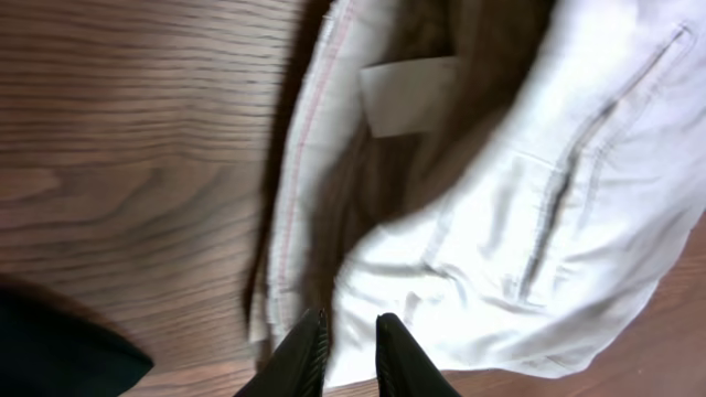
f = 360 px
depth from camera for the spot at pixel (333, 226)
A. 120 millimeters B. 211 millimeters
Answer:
B
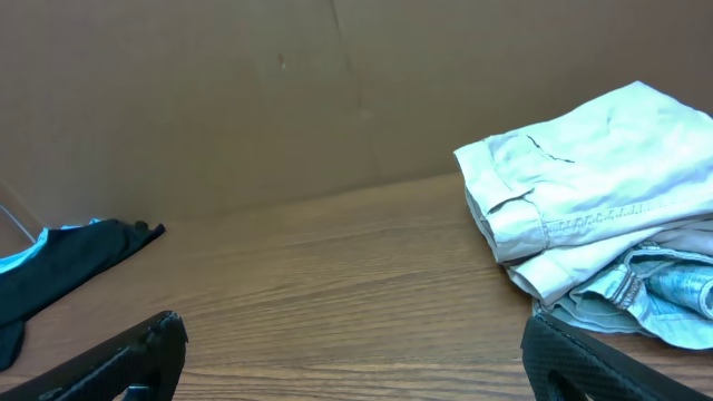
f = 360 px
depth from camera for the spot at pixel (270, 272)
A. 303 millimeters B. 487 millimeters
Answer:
B
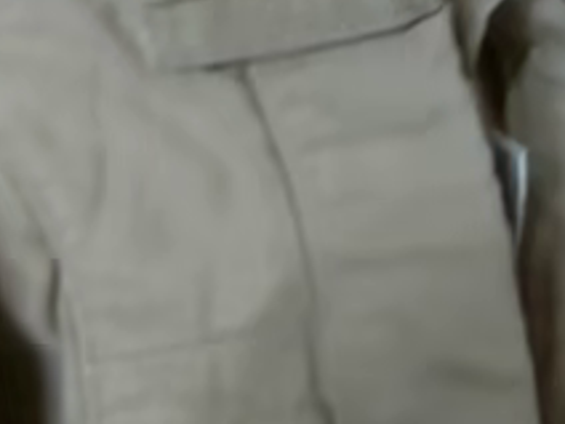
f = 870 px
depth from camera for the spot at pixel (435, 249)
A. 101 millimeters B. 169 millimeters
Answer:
B
